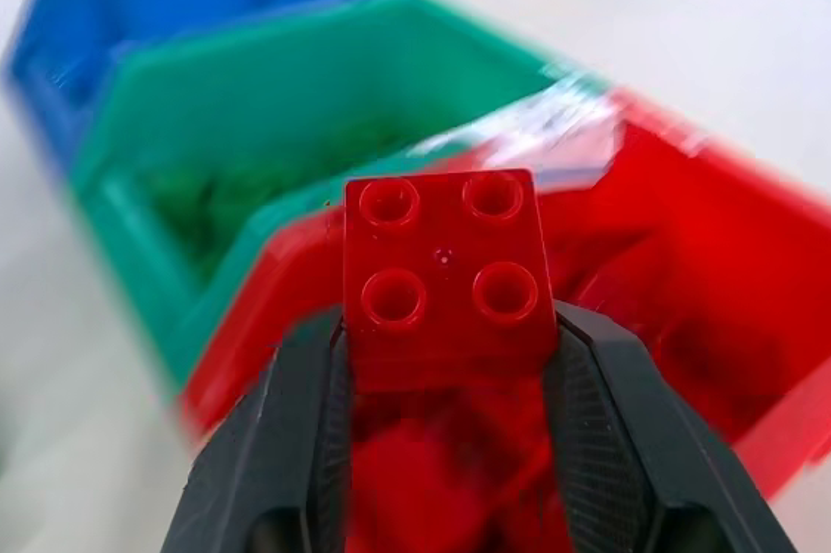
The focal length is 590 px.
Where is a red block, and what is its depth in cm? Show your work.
Location: (448, 297)
Edges: (440, 174), (454, 385)
Span in pixels = sqrt((454 - 440)^2 + (385 - 174)^2) = 211 px
Physical span ≈ 3.5 cm
Depth = focal length * physical span / span in pixels = 590 * 3.5 / 211 = 9.8 cm
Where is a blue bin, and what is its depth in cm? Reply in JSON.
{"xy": [96, 9], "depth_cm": 30.0}
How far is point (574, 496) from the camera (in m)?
0.08
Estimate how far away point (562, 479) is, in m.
0.08
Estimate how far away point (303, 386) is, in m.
0.07
